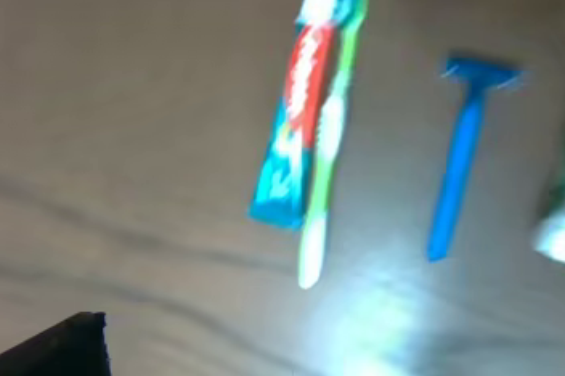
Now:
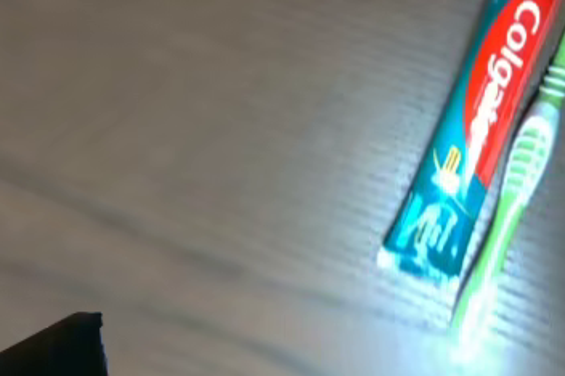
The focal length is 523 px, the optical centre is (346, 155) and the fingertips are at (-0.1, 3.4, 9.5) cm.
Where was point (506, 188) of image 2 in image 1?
[319, 153]
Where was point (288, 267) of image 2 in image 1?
[191, 233]
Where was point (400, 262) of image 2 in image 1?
[263, 216]
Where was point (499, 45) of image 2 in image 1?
[300, 65]
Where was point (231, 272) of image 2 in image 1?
[153, 244]
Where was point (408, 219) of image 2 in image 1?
[264, 181]
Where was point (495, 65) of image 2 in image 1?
[299, 77]
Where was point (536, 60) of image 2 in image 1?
[323, 72]
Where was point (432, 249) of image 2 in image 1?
[280, 202]
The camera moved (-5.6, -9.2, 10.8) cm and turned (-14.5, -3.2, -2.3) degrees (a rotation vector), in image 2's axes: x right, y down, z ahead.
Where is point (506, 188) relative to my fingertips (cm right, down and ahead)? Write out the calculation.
Same point in image 1: (319, 153)
Lens distortion: small
Corrected for the turn = (319, 153) rotated by (14.5, 3.2, 2.3) degrees = (351, 17)
Disparity in y = 17 - 188 = -171 px
Pixels from centre = 17 - 155 = -138 px
Depth = (focal length * move down - pixels from centre * move ahead) / disparity = (523 * (-9.2) - (-138) * 10.8) / (-171) = (-4811.6 - (-1490.4)) / (-171) = -3321.2 / (-171) = 19.4 cm
Right of the camera = (x - centre x) * depth / focal length = (506 - 346) * 19.4 / 523 = 5.9 cm
Down from the camera = (y - centre y) * depth / focal length = (188 - 155) * 19.4 / 523 = 1.2 cm
From the fingertips = (right, down, depth) - fingertips = (5.9, 1.2, 19.4) - (-0.1, 3.4, 9.5) = (6.0, -2.2, 9.9) cm
Between the fingers? no
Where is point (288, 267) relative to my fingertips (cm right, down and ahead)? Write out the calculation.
Same point in image 1: (191, 233)
Lens distortion: small
Corrected for the turn = (191, 233) rotated by (14.5, 3.2, 2.3) degrees = (223, 94)
Disparity in y = 94 - 267 = -173 px
Pixels from centre = 94 - 155 = -61 px
Depth = (focal length * move down - pixels from centre * move ahead) / disparity = (523 * (-9.2) - (-61) * 10.8) / (-173) = (-4811.6 - (-658.8)) / (-173) = -4152.8 / (-173) = 24.0 cm
Right of the camera = (x - centre x) * depth / focal length = (288 - 346) * 24.0 / 523 = -2.7 cm
Down from the camera = (y - centre y) * depth / focal length = (267 - 155) * 24.0 / 523 = 5.1 cm
From the fingertips = (right, down, depth) - fingertips = (-2.7, 5.1, 24.0) - (-0.1, 3.4, 9.5) = (-2.6, 1.7, 14.5) cm
Between the fingers? no
